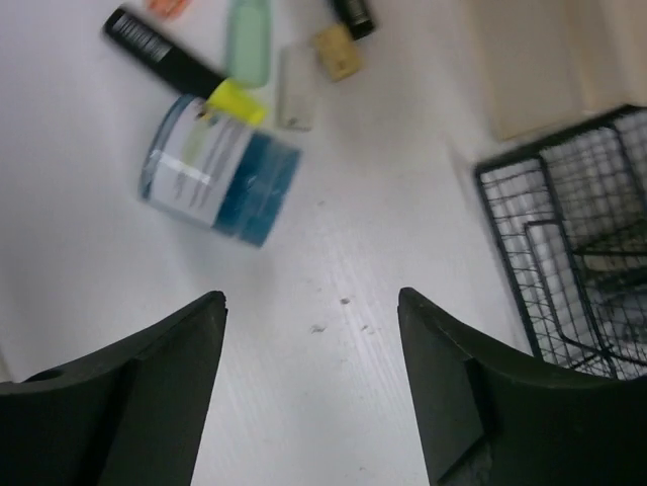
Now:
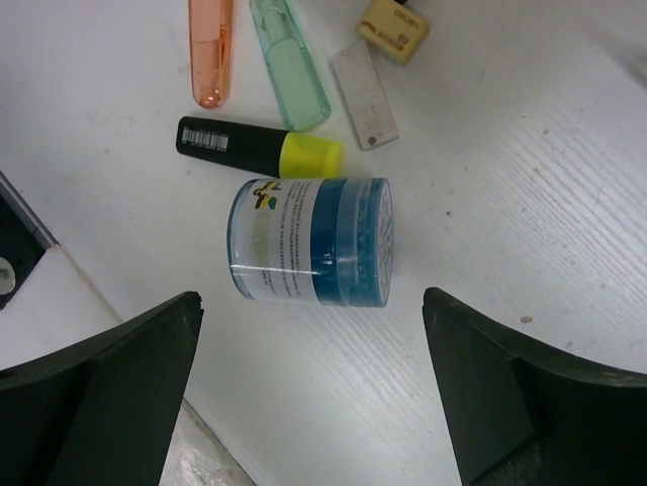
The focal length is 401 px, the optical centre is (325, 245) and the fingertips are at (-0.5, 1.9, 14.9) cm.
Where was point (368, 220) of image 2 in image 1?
[285, 173]
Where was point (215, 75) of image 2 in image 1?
out of view
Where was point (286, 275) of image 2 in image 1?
[200, 185]
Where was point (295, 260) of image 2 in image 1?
[216, 176]
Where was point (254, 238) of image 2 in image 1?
[186, 141]
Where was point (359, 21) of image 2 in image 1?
[317, 33]
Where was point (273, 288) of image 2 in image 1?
[180, 192]
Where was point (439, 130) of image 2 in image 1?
[339, 140]
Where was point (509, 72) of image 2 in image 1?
[396, 127]
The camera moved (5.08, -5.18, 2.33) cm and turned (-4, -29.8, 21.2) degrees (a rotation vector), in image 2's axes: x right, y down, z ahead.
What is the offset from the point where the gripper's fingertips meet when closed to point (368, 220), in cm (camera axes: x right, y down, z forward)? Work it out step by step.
Match in image 1: (285, 173)
Lens distortion: small
Corrected for the turn = (285, 173) rotated by (4, 29.8, -21.2) degrees = (467, 118)
Shift in y = 118 − 220 = -102 px
Pixels from centre = 118 − 245 = -127 px
Depth = (focal length × move down − pixels from centre × move ahead) ÷ shift = (401 × (-5.18) − (-127) × 2.33) ÷ (-102) = (-2077.18 − (-295.91)) ÷ (-102) = -1781.27 ÷ (-102) = 17.5 cm
Right of the camera = (x − centre x) × depth ÷ focal length = (368 − 325) × 17.5 ÷ 401 = 1.9 cm
Down from the camera = (y − centre y) × depth ÷ focal length = (220 − 245) × 17.5 ÷ 401 = -1.1 cm
From the fingertips = (right, down, depth) − fingertips = (1.9, -1.1, 17.5) − (-0.5, 1.9, 14.9) = (2.4, -3.0, 2.6) cm
Between the fingers? no
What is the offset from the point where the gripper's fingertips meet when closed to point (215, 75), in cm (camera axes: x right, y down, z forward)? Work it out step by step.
Match in image 1: out of view, so can't triangulate
Estimated depth ≈ 23.5 cm
Right of the camera = (x − centre x) × depth ÷ focal length = (215 − 325) × 23.5 ÷ 401 = -6.4 cm
Down from the camera = (y − centre y) × depth ÷ focal length = (75 − 245) × 23.5 ÷ 401 = -10.0 cm
From the fingertips = (right, down, depth) − fingertips = (-6.4, -10.0, 23.5) − (-0.5, 1.9, 14.9) = (-5.9, -11.9, 8.6) cm
Between the fingers? no
